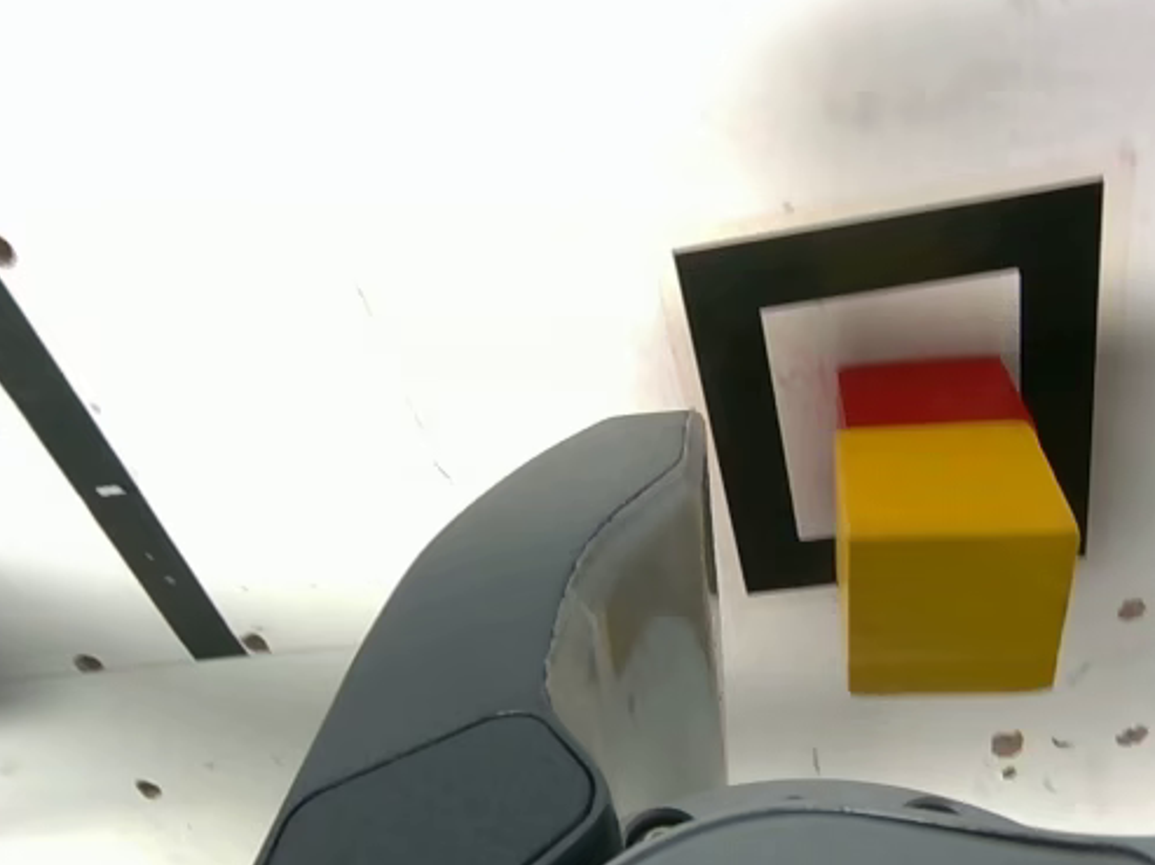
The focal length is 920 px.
**With the camera turned upside down around its lens axis, which side of the red cube at pixel column 928, row 387 would the black strip be on, left or right?**
right

**When the wrist drifts left in the image from above the black strip, is it going away from or toward the yellow cube at pixel column 954, row 554?**
away from

**Moving the yellow cube at pixel column 954, row 554 away from the photo's centre by pushing: which side is the pusher on, left or right?**
left

